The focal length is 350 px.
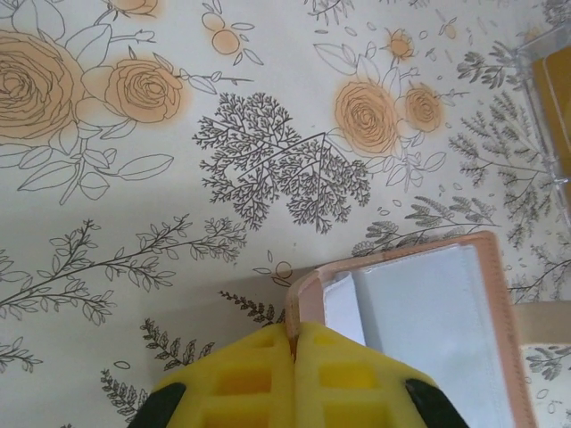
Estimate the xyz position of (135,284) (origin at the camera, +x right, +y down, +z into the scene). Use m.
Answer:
(-0.054, 0.025, 0.123)

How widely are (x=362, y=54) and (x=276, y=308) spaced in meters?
0.138

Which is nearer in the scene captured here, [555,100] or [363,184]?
[363,184]

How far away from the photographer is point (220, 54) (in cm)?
15.0

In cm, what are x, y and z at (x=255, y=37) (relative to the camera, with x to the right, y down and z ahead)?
(-1.5, -8.2, 15.9)

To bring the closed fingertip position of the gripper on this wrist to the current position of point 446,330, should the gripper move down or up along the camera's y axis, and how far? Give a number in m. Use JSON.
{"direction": "down", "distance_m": 0.025}

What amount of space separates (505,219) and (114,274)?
0.217 meters

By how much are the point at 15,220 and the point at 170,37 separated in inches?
3.55

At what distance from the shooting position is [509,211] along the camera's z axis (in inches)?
8.54

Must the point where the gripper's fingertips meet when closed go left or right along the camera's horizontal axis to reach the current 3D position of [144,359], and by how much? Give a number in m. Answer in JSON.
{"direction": "left", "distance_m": 0.052}

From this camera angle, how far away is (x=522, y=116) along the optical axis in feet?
0.783

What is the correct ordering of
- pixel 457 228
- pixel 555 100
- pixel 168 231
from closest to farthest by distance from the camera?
pixel 168 231 < pixel 457 228 < pixel 555 100

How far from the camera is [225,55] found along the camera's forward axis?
0.151 meters

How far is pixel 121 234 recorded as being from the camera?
0.123 metres

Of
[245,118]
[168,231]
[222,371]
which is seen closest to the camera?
[222,371]

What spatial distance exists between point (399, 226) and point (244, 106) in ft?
0.316

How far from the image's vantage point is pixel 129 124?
130 mm

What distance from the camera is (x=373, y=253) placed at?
0.168m

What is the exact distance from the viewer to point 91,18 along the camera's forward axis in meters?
0.130

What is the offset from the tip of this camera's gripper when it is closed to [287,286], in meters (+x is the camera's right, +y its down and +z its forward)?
(-0.002, -0.004, 0.053)

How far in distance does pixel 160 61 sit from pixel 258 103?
4.3 centimetres

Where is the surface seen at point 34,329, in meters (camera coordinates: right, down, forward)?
(-0.080, 0.036, 0.109)

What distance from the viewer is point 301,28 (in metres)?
0.170

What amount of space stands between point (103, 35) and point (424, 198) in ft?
0.543

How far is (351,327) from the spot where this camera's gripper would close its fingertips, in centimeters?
6.7

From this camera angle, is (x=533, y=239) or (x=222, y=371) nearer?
(x=222, y=371)
